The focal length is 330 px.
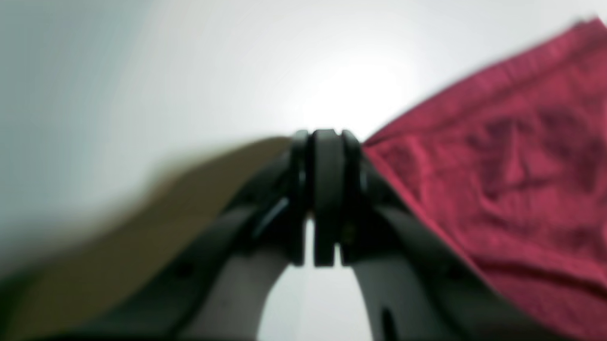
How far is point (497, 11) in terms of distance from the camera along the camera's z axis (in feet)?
0.567

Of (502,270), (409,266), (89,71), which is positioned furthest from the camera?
(502,270)

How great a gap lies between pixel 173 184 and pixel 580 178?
10.01 inches

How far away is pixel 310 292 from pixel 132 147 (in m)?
0.081

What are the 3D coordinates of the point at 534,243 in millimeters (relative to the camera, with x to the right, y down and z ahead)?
(142, 45, 193)

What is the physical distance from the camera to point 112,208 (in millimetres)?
94

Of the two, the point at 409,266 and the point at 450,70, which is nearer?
the point at 409,266

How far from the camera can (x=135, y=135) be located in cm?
9.7

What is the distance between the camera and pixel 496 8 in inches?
6.80

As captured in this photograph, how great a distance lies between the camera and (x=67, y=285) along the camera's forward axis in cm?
9.0

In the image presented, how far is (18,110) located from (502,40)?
21.3 cm

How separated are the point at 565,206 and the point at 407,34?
0.167m

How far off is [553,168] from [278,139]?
0.189m

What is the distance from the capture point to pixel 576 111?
0.204 meters

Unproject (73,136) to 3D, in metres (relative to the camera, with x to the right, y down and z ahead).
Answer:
(-0.062, -0.009, 0.090)

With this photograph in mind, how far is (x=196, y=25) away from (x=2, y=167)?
0.212 feet

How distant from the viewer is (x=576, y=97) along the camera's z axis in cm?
20.6

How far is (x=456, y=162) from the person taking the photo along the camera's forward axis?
0.166 metres

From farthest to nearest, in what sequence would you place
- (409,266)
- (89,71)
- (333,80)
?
1. (333,80)
2. (89,71)
3. (409,266)

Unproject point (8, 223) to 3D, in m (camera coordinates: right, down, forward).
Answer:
(-0.074, 0.013, 0.084)

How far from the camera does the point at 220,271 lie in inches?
2.50

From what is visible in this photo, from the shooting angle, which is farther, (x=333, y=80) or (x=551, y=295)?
(x=551, y=295)

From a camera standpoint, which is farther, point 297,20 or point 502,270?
point 502,270
